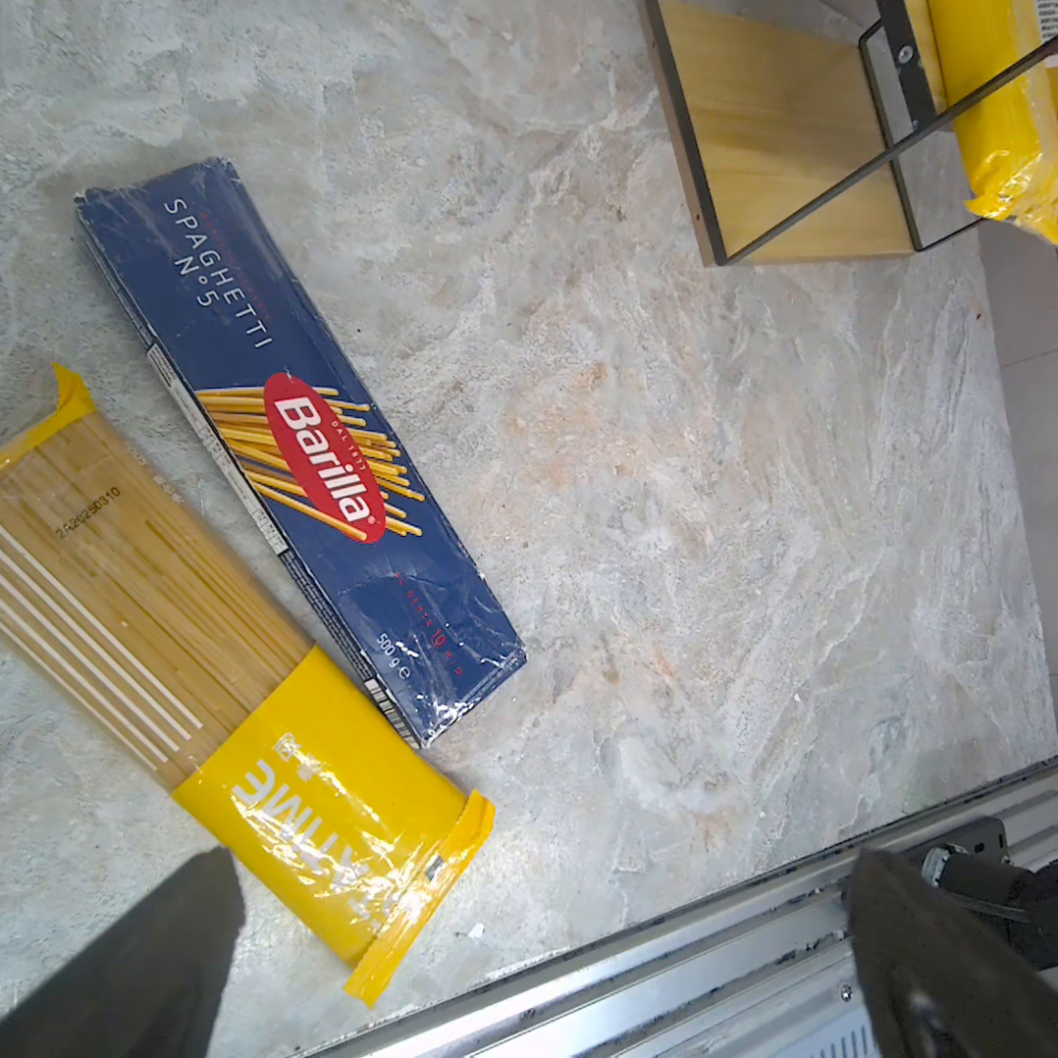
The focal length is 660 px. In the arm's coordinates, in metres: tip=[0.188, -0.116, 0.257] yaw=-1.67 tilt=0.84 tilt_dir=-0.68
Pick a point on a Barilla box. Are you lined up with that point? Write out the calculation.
Barilla box: pixel (252, 364)
Spot straight below the gripper: (277, 718)
Offset right in the image: about -0.024 m
Offset up in the image: about 0.144 m
Image right, in the arm's axes = (cos(yaw), sin(yaw)) = (cos(-1.67), sin(-1.67)) = (-0.099, -0.995)
Image up, in the arm's axes = (-sin(yaw), cos(yaw)) = (0.995, -0.099)
Move = offset right * image right + offset up * image up = -0.024 * (-0.099, -0.995) + 0.144 * (0.995, -0.099) = (0.146, 0.010) m
Target = tip + move = (0.188, -0.116) + (0.146, 0.010) = (0.334, -0.106) m
Distance to move = sqrt(0.146^2 + 0.010^2) = 0.146 m
Lined up (within 0.02 m)? 0.146 >= 0.02, so no
